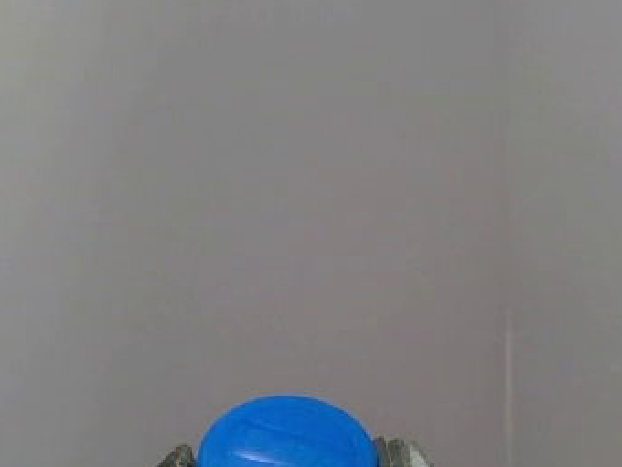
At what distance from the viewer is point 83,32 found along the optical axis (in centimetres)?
37.6

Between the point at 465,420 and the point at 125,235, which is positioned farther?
the point at 465,420

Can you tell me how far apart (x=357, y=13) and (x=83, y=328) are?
234 mm

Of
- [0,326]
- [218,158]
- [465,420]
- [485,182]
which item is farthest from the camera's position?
[465,420]

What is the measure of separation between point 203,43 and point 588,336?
1.152ft

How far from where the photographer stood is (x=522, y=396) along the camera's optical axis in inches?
25.74

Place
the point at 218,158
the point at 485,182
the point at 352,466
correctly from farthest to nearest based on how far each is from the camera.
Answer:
1. the point at 485,182
2. the point at 218,158
3. the point at 352,466

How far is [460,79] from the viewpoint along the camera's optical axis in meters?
0.531

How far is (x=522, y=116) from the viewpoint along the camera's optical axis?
557mm

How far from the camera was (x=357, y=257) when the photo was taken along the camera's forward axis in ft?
1.698

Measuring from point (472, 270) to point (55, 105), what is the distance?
1.095ft

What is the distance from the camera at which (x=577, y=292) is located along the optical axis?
0.570 meters

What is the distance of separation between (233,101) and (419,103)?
0.139 meters

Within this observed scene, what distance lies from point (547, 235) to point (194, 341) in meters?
0.275

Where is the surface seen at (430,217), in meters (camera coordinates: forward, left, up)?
(0.548, -0.083, 0.010)

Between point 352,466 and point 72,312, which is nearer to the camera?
point 352,466

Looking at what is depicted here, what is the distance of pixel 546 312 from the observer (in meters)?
0.601

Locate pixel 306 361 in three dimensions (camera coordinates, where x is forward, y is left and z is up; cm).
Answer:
(51.4, 0.3, -8.4)

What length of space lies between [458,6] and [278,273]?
0.671 feet

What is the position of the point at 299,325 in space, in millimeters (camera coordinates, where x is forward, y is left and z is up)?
(501, 7, -59)

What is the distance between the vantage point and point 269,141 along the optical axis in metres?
0.453

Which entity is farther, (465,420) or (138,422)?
(465,420)

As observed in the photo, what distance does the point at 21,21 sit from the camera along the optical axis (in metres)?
0.359
